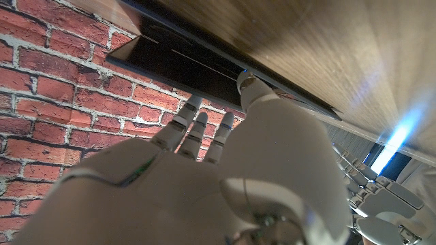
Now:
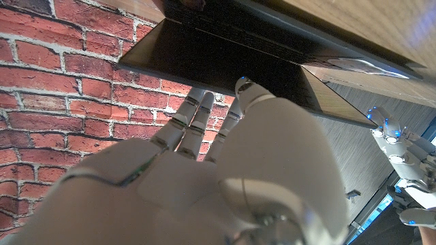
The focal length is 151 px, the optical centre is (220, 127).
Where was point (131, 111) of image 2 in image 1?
[95, 118]
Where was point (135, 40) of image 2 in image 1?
[109, 46]
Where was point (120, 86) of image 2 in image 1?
[86, 91]
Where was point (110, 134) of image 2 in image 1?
[66, 141]
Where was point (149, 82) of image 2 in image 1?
[120, 90]
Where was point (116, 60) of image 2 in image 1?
[86, 62]
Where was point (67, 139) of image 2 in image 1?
[6, 143]
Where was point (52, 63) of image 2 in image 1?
[1, 56]
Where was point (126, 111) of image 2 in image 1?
[89, 118]
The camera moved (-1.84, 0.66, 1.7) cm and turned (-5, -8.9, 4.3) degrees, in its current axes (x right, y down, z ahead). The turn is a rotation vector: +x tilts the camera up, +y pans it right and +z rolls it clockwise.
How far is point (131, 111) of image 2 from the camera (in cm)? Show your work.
In image 1: (95, 118)
Lens distortion: small
Without the rotation = (95, 118) rotated by (5, 8.9, -4.3) degrees = (129, 114)
Disparity in y = 114 - 111 = 3 px, too small to triangulate
Depth by eye ~ 59.9 cm
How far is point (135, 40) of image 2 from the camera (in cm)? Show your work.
In image 1: (109, 46)
Lens distortion: small, but non-square pixels can throw off triangulation
Depth by eye ~ 51.6 cm
